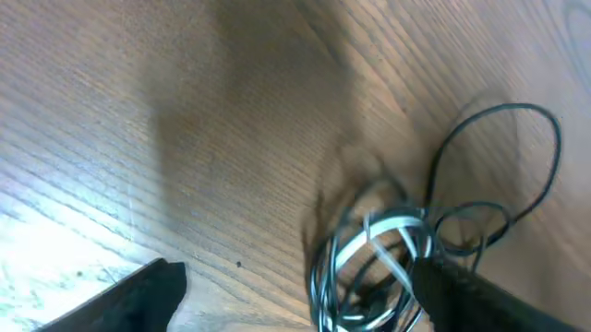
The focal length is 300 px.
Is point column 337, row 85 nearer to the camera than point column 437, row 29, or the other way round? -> I'd say point column 337, row 85.
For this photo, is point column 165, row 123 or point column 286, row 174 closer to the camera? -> Point column 165, row 123 is closer to the camera.
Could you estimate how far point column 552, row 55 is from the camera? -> It's roughly 336 millimetres from the lens.
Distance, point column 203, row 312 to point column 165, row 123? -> Close to 122 millimetres.
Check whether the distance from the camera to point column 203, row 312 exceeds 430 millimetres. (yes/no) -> no
